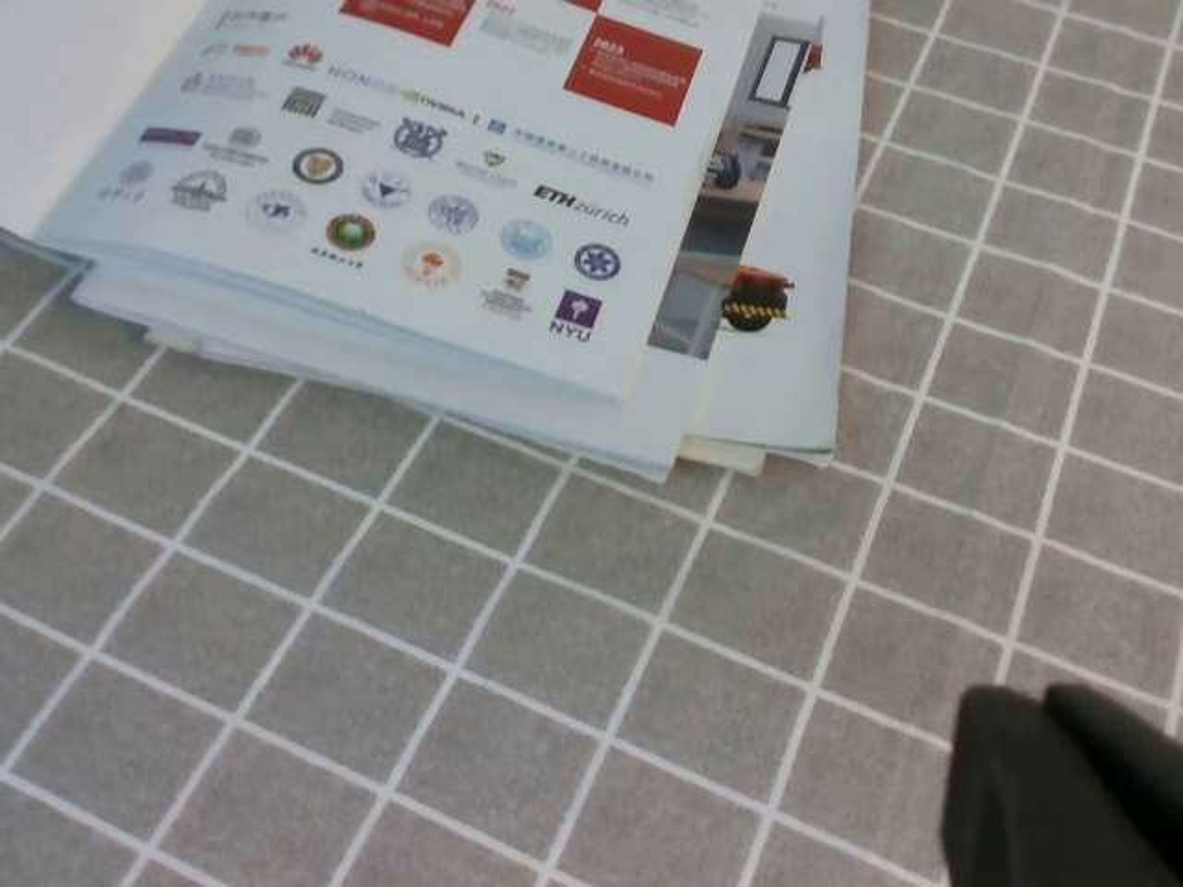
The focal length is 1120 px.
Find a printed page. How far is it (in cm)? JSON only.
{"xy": [470, 174], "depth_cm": 40.2}
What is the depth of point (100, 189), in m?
0.391
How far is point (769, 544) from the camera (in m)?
0.350
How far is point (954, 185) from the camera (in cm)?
43.9
